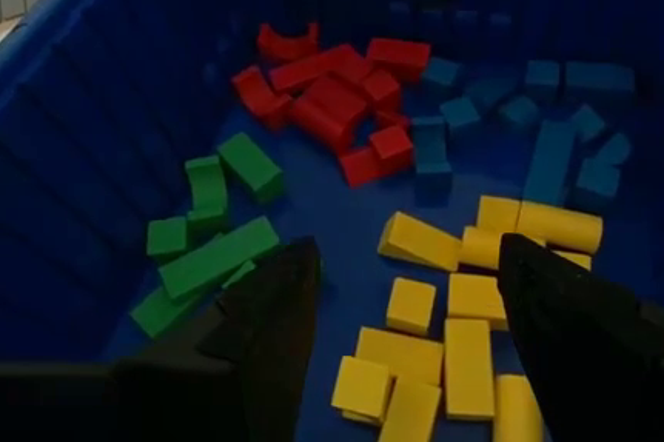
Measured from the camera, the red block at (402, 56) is 19 inches away.
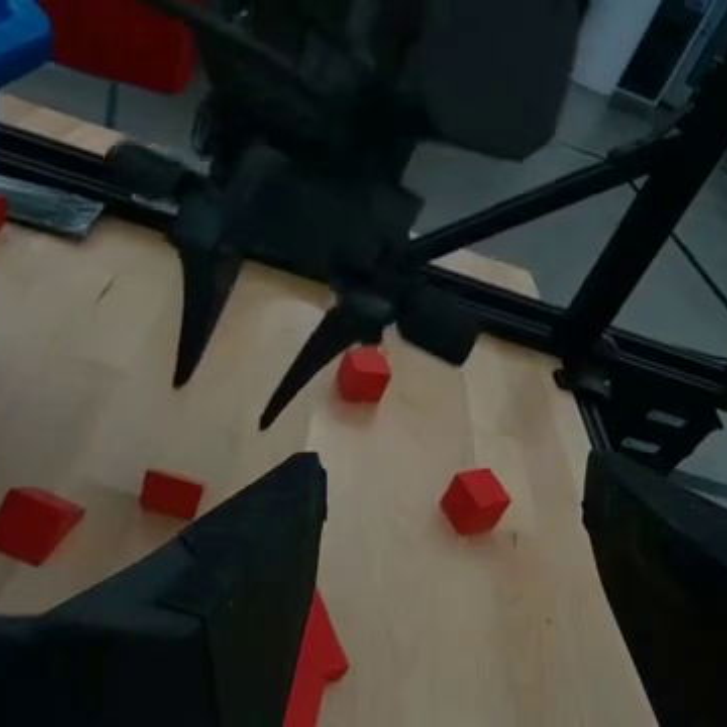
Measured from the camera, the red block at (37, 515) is 13 inches away.
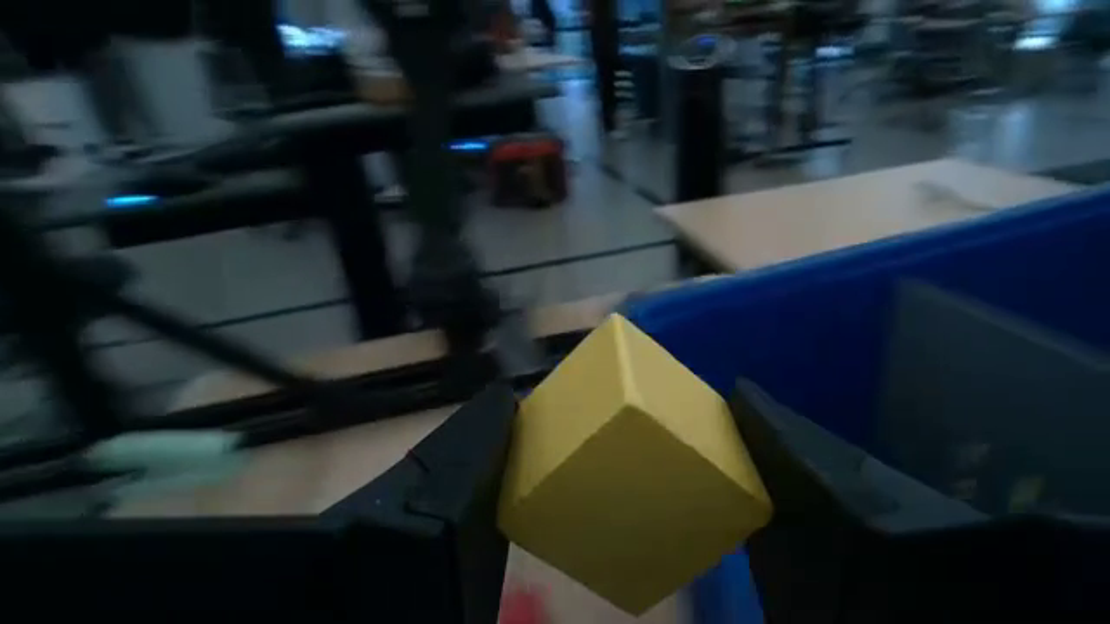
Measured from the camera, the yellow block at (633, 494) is 3 inches away.
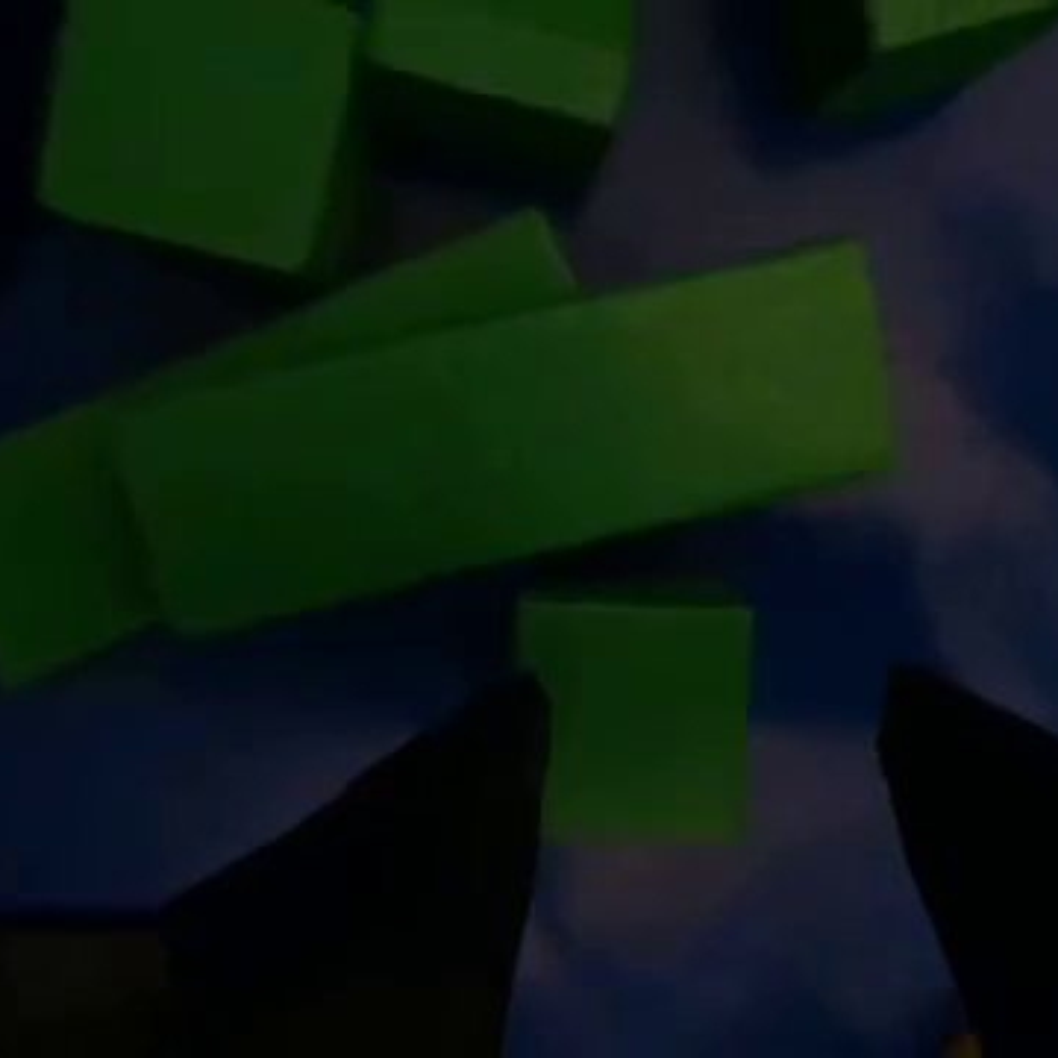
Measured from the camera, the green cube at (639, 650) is 4 inches away.
